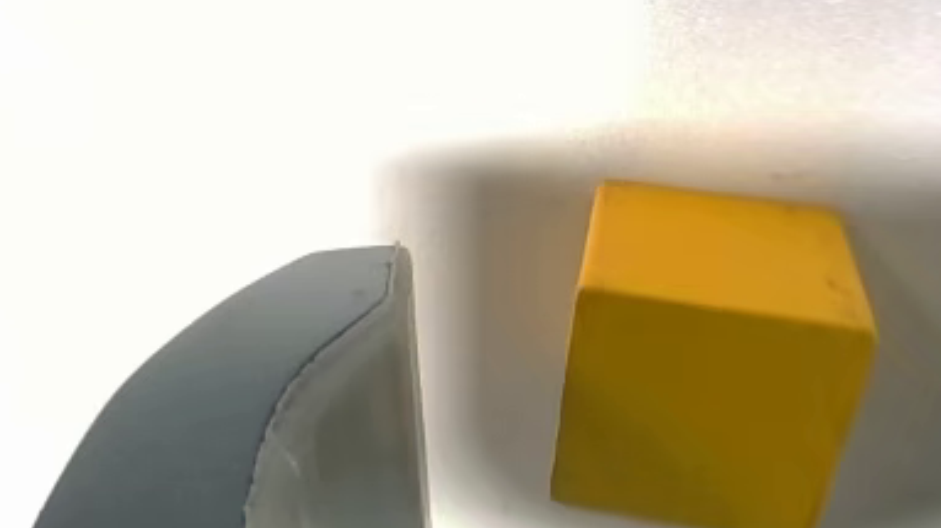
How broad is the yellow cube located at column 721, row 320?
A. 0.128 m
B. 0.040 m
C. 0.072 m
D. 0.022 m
B
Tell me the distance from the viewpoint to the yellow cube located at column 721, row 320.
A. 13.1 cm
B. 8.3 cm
A
